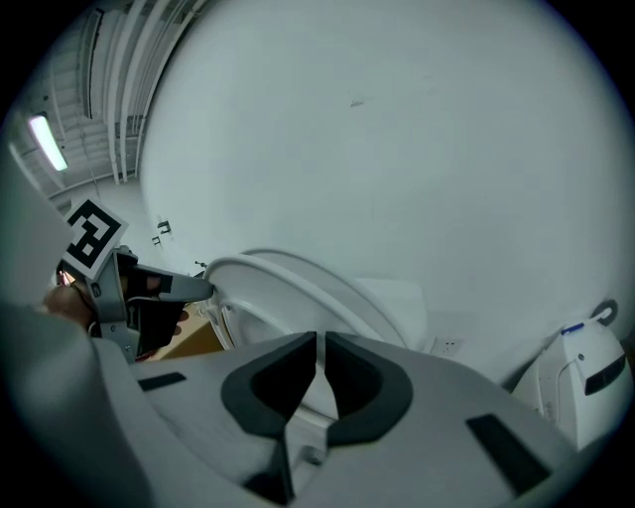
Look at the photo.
<question>Depth reading at the point at [373, 159]?
a: 15.1cm b: 25.0cm</question>
<answer>b</answer>
<question>Depth reading at the point at [320, 231]?
a: 36.0cm b: 23.2cm</question>
<answer>a</answer>
<question>Depth reading at the point at [198, 156]?
a: 194.5cm b: 23.3cm c: 47.2cm d: 95.8cm</question>
<answer>c</answer>
<question>Depth reading at the point at [260, 226]?
a: 22.0cm b: 44.8cm</question>
<answer>b</answer>
<question>Depth reading at the point at [192, 320]?
a: 34.3cm b: 17.5cm c: 9.0cm</question>
<answer>a</answer>
<question>Depth reading at the point at [242, 209]?
a: 14.6cm b: 80.7cm c: 45.7cm d: 25.8cm</question>
<answer>c</answer>
<question>I want to know how far the point at [313, 248] is from the camera.
a: 17.9cm b: 38.8cm</question>
<answer>b</answer>
